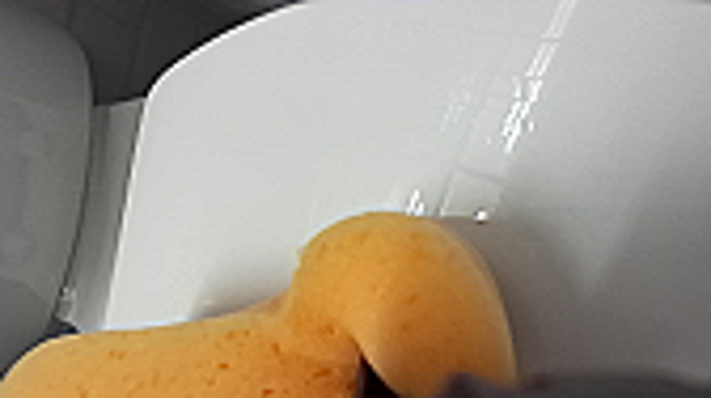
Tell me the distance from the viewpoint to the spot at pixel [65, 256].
32.6 cm from the camera.

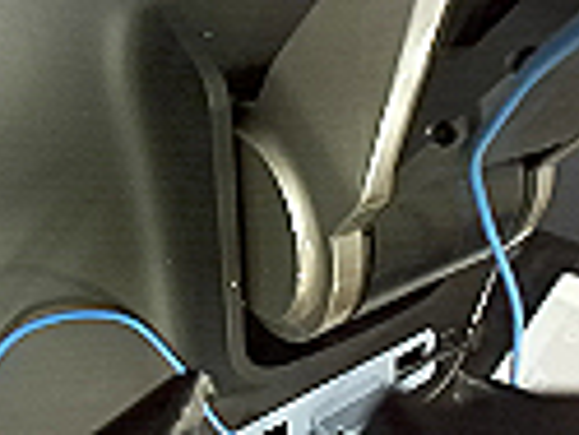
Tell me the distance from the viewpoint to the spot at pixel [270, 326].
22.6 cm from the camera.

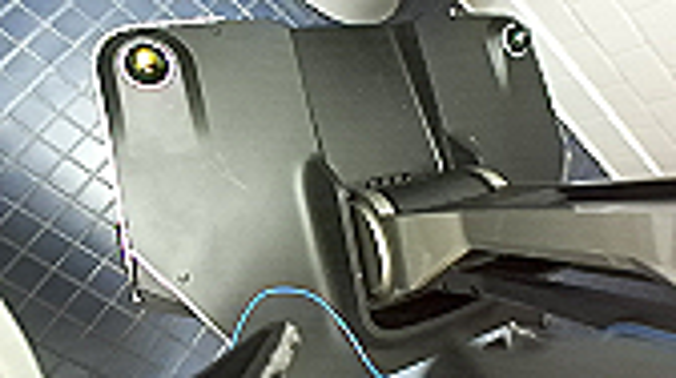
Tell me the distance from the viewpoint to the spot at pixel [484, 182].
41.0 cm from the camera.

